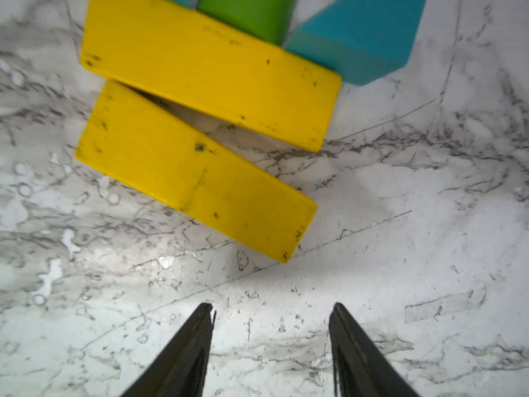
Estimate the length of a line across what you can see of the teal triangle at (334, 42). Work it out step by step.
True size ≈ 4.4 cm
Endpoints: (285, 42), (413, 42)
Size in the image = 413 − 285 = 128 px
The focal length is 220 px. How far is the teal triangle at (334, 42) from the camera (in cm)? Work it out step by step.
Depth = focal length × true size / size in the image = 220 × 4.4 / 128 = 7.6 cm
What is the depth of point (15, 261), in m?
0.096
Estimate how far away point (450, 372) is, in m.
0.152
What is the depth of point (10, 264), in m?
0.096
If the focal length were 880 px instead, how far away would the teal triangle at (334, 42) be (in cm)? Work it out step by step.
Depth = focal length × true size / size in the image = 880 × 4.4 / 128 = 30.3 cm
